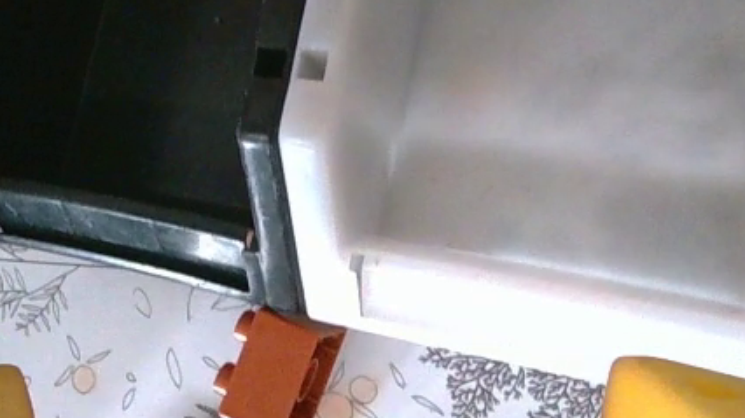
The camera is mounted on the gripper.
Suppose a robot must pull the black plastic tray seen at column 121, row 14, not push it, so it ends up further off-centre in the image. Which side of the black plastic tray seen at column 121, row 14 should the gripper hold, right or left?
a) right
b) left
b
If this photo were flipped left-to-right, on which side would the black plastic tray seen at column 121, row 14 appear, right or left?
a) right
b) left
a
